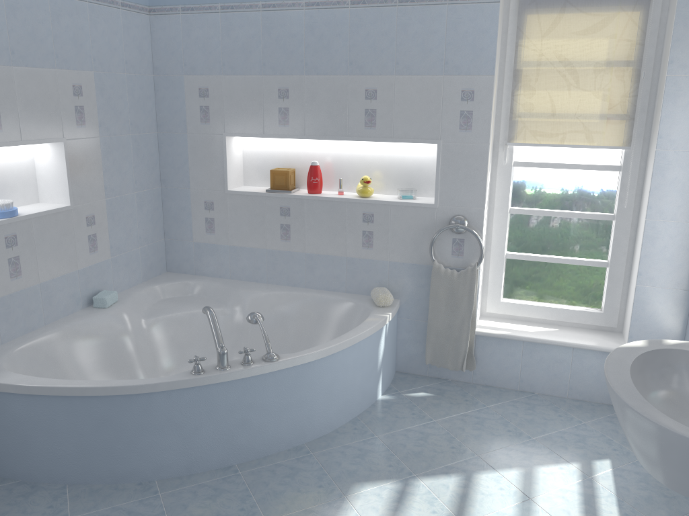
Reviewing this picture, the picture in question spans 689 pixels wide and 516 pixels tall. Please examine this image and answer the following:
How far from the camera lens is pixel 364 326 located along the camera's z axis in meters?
2.97

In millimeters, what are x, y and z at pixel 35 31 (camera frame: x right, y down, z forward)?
(-1407, -1033, 2722)

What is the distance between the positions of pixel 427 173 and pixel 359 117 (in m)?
0.50

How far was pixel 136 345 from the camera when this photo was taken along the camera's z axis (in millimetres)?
3177

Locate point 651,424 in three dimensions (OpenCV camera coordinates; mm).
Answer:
(705, 384, 1370)

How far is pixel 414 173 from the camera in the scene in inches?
133

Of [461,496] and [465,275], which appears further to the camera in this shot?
[465,275]

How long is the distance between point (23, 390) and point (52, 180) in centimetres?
115

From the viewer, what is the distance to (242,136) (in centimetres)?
345

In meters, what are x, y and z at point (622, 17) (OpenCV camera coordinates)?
(1.33, -1.15, 2.85)

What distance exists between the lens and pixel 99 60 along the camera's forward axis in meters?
3.11

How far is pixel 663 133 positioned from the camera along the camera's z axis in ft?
9.07

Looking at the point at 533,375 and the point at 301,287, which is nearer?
the point at 533,375

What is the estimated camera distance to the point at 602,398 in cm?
315

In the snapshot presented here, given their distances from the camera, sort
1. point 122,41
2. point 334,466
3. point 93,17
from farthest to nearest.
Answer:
point 122,41 → point 93,17 → point 334,466

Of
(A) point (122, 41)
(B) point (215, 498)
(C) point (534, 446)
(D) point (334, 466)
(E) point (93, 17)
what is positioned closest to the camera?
(B) point (215, 498)

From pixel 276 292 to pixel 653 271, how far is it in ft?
6.59

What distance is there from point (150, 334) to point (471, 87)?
2.15m

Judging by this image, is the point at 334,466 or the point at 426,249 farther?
the point at 426,249

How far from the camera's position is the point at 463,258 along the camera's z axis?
10.5 ft

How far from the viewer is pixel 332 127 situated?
327 centimetres

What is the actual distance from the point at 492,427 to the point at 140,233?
89.4 inches

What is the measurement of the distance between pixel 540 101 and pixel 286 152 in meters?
1.47
